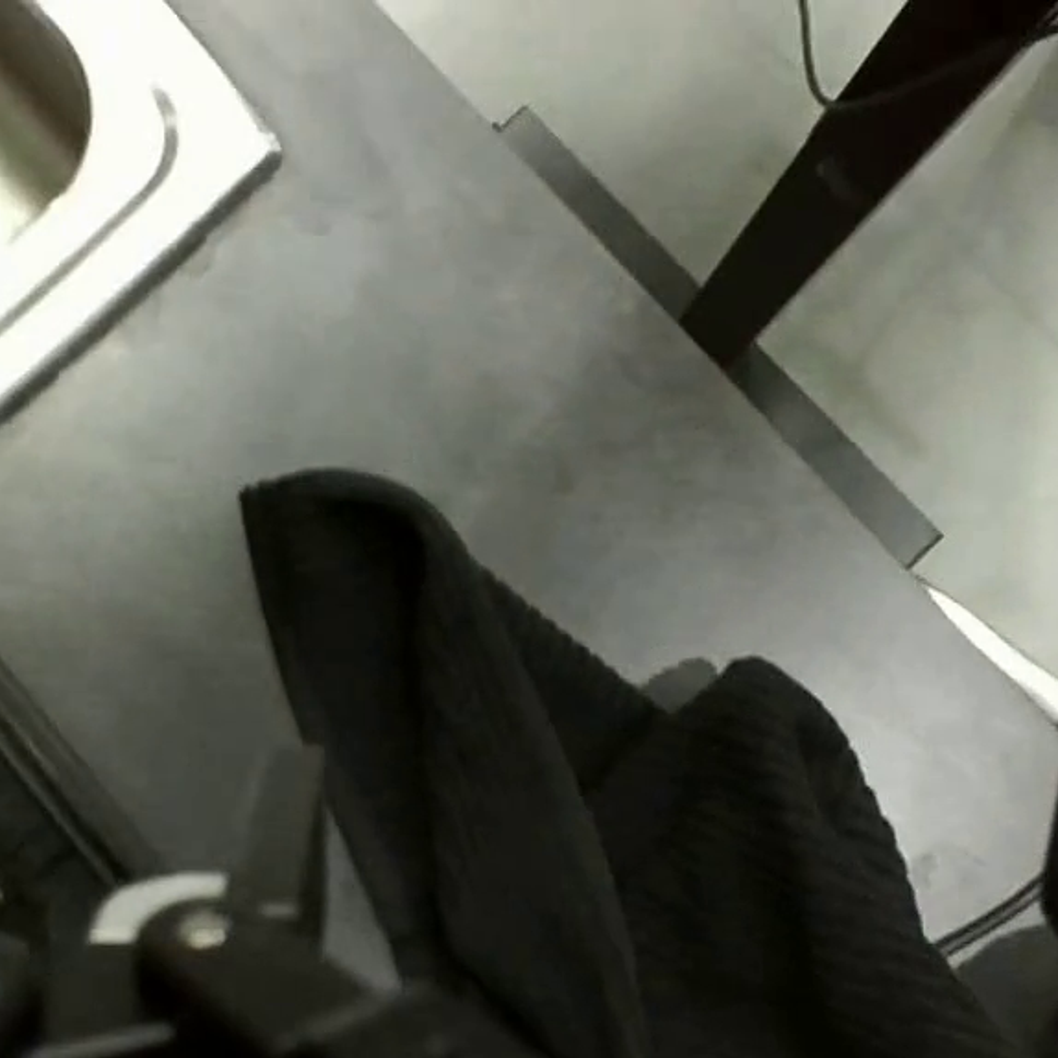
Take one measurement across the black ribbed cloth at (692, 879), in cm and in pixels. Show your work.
Actual size ≈ 24.5 cm
Edges: (285, 684), (997, 1026)
Size in pixels = √((997 - 285)² + (1026 - 684)²) = 790 px
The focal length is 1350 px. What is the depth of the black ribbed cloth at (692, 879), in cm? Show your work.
Depth = focal length × actual size / size in pixels = 1350 × 24.5 / 790 = 41.9 cm
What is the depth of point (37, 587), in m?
0.47
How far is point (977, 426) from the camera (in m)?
1.47
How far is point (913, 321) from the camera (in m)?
1.47
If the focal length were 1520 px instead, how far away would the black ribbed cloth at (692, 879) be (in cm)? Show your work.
Depth = focal length × actual size / size in pixels = 1520 × 24.5 / 790 = 47.1 cm
